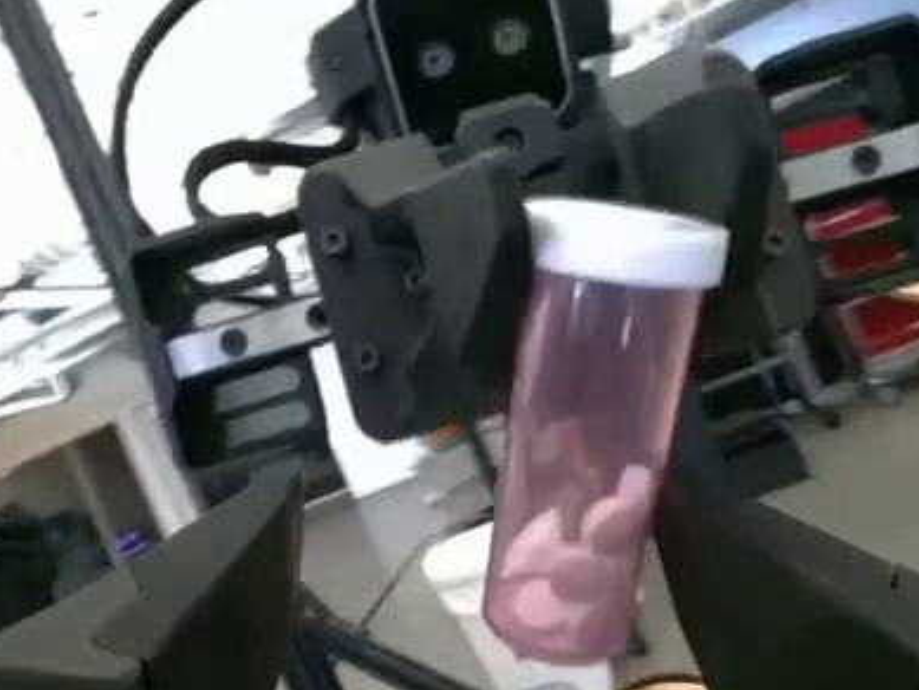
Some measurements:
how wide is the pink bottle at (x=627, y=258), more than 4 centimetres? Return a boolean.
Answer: False
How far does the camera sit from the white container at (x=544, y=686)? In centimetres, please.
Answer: The depth is 240.4 centimetres.
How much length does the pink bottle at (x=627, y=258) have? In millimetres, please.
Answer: 60 millimetres.
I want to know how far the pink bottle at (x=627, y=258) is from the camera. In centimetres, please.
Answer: I'd say 9.2 centimetres.
